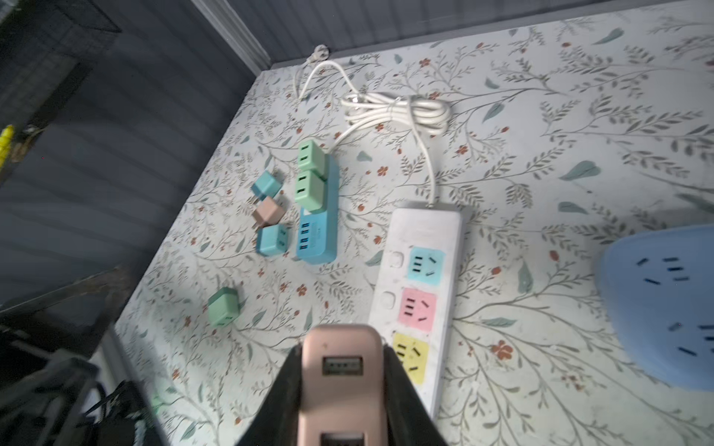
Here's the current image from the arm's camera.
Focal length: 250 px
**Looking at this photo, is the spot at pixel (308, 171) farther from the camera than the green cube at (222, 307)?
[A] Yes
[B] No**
[B]

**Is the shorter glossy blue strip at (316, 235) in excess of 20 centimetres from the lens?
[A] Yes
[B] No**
[A]

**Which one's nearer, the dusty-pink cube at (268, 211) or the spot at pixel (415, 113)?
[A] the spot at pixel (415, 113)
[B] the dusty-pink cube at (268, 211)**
[A]

